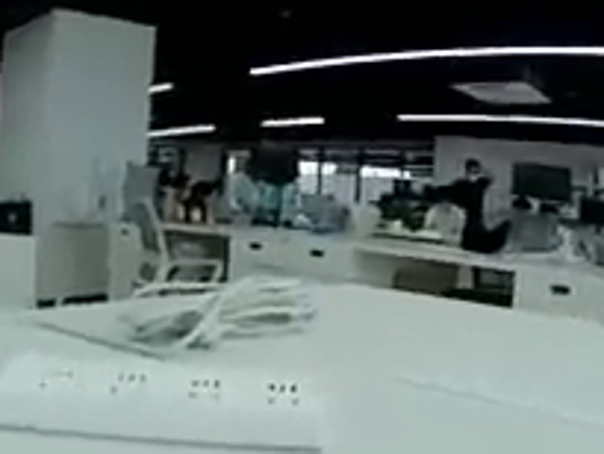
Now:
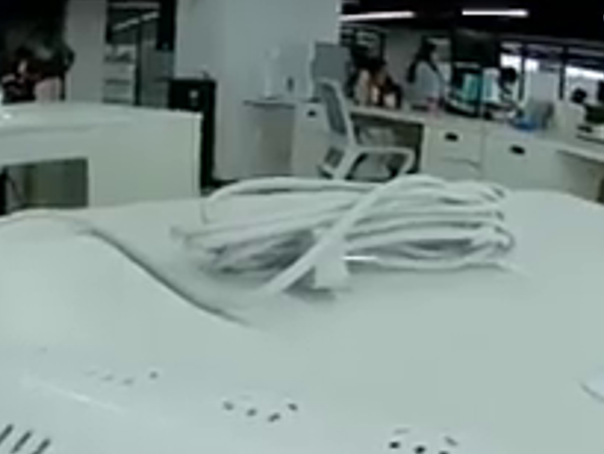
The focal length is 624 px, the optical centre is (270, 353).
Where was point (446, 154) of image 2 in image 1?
[252, 262]
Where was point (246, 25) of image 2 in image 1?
[61, 147]
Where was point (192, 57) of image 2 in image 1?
[10, 179]
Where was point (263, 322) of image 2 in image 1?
[181, 361]
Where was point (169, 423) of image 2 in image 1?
[187, 371]
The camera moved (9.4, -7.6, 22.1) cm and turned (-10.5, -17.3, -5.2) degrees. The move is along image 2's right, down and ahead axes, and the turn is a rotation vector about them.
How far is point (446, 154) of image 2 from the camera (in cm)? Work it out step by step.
In image 1: (252, 262)
Lens distortion: too large to triangulate
Estimated depth ≈ 272.1 cm
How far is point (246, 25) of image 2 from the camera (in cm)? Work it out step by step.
In image 1: (61, 147)
Lens distortion: too large to triangulate
Estimated depth ≈ 430.2 cm
